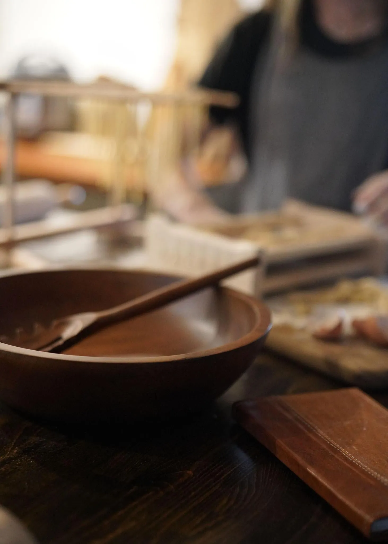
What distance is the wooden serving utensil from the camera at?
88.4 centimeters from the camera.

